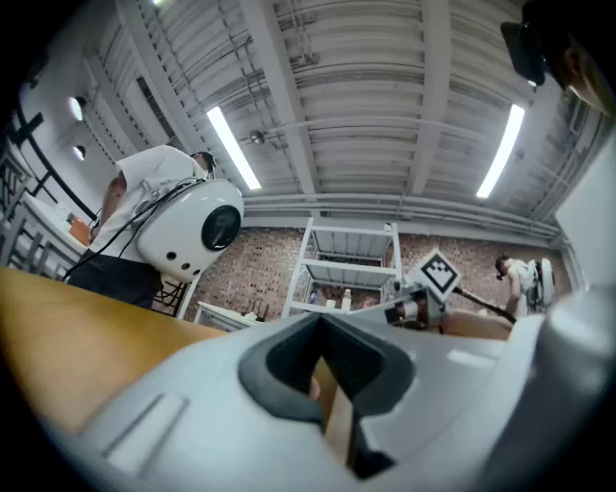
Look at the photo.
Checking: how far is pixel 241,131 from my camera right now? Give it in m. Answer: 1.67 m
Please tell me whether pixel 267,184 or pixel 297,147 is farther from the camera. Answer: Pixel 267,184
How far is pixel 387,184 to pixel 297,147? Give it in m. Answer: 1.44 m
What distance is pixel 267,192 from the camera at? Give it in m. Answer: 2.64 m
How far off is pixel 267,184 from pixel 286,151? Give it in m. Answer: 0.78 m
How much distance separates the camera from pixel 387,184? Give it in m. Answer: 2.02 m
